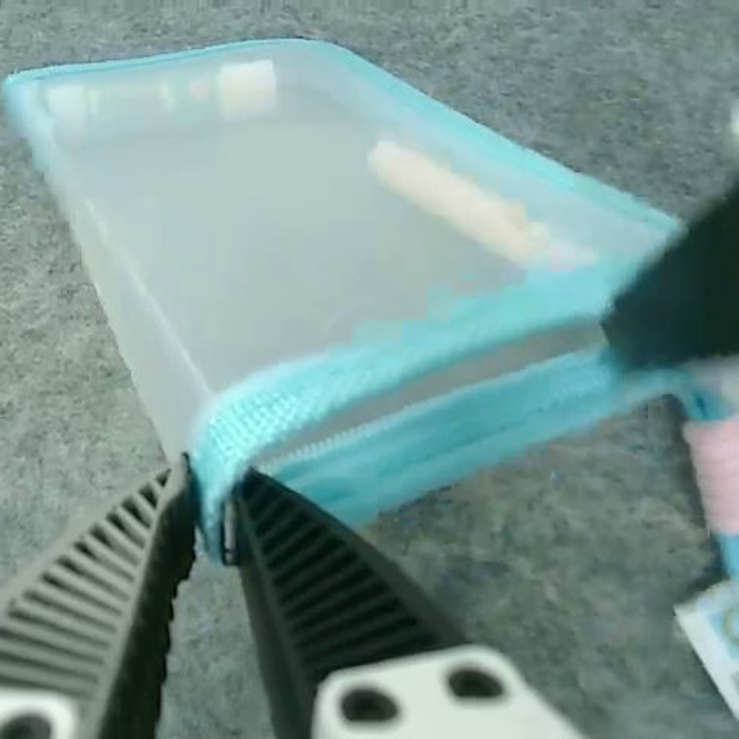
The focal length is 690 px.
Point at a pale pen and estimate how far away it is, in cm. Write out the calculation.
Position in the image: (454, 199)
Endpoints: (368, 155), (544, 247)
Size in pixels = sqrt((544 - 368)**2 + (247 - 155)**2) = 199 px
Physical size ~ 6.5 cm
Distance = focal length * physical size / size in pixels = 690 * 6.5 / 199 = 22.5 cm
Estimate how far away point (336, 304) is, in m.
0.20
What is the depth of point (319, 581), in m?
0.09
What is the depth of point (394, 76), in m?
0.25
